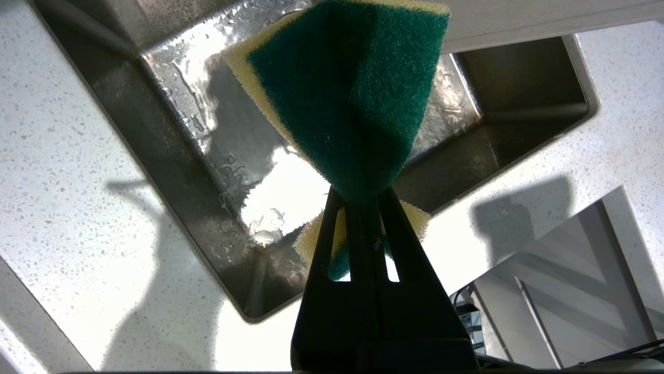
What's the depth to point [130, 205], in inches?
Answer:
I'd estimate 13.5 in.
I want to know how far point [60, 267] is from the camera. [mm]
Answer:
The camera is 338 mm from point [60, 267].
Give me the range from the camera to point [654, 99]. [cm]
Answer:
Its depth is about 47.2 cm.
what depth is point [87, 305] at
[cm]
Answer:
34.6 cm.
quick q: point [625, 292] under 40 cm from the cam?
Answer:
No
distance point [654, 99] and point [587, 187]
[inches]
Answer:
Roughly 6.7 in.
